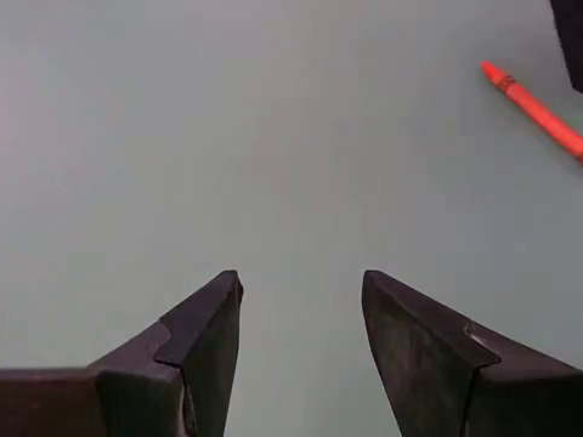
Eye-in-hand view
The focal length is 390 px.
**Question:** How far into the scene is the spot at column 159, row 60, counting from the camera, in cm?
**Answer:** 32.7cm

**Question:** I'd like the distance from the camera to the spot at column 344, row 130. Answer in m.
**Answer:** 0.259m

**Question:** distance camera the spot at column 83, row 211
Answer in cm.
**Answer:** 28.6cm

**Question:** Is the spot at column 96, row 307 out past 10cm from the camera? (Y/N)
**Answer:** Y

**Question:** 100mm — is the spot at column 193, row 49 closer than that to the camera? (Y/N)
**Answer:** N

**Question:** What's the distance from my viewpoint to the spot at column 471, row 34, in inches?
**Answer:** 10.4in

